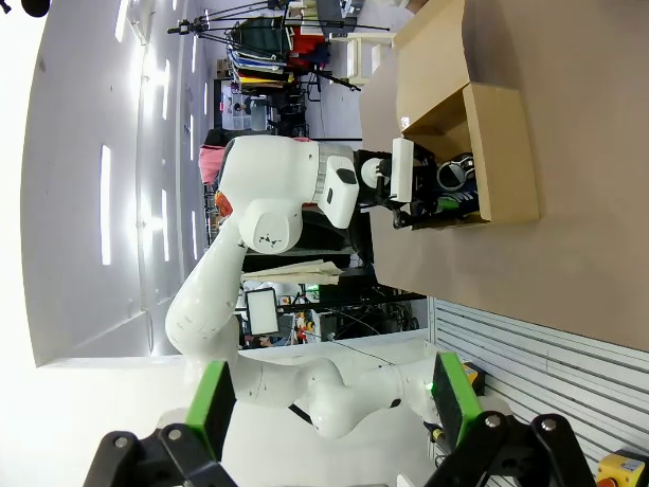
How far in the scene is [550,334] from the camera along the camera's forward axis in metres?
0.590

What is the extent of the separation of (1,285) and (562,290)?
2.457 meters

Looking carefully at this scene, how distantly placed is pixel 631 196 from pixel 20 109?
2597 mm

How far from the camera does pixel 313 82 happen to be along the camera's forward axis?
5624 millimetres

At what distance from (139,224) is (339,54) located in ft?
10.295

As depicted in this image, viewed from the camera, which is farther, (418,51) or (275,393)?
(275,393)

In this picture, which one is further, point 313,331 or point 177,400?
point 313,331

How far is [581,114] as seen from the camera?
0.349m

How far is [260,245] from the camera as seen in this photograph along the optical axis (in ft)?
1.758

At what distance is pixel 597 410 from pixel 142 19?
521.9cm

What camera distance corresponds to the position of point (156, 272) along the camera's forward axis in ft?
15.045

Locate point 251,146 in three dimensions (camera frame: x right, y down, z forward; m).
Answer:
(-0.096, -0.128, 0.487)

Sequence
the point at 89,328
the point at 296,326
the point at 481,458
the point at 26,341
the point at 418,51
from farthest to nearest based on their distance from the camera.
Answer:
the point at 296,326
the point at 89,328
the point at 26,341
the point at 418,51
the point at 481,458

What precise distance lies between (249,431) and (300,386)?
102.5 cm

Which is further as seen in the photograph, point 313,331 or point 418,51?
point 313,331

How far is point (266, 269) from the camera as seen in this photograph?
2.092m

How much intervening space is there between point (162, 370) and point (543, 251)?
6.117 feet

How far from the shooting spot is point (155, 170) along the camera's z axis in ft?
15.648

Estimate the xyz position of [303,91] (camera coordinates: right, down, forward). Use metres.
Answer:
(-0.377, -2.695, 6.425)

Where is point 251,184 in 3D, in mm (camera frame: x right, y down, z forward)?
(-97, -78, 496)

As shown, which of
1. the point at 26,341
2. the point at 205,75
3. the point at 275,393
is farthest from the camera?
the point at 205,75

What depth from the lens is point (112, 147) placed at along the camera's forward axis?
3242mm

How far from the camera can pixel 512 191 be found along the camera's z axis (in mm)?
438
